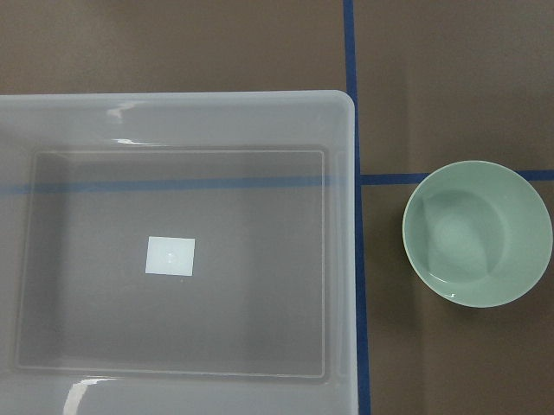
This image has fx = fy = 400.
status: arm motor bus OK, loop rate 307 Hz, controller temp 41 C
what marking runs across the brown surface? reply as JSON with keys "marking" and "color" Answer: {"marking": "straight crossing lines", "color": "blue"}
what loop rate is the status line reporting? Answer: The loop rate is 307 Hz.
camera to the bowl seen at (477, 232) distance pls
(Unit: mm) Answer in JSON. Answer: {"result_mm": 368}
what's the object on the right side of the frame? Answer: It's a round, pale green bowl.
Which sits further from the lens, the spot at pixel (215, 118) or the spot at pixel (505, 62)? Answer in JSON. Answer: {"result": "spot at pixel (505, 62)"}
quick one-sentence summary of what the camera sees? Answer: A clear plastic bin with a small white square showing in it sits beside a pale green bowl on a brown surface with blue lines.
